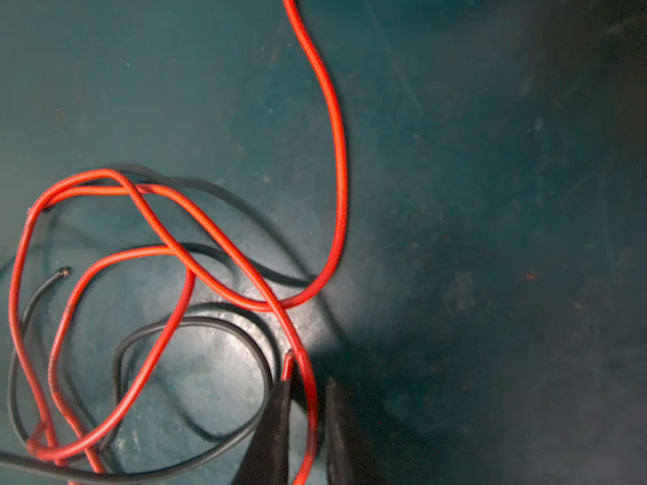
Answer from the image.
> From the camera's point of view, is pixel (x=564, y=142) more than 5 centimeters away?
Yes
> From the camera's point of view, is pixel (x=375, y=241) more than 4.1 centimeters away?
Yes
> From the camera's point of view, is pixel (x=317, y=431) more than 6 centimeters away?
Yes
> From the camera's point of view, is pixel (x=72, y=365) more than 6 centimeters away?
Yes
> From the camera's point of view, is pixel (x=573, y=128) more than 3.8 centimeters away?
Yes
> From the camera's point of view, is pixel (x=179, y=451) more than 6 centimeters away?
Yes
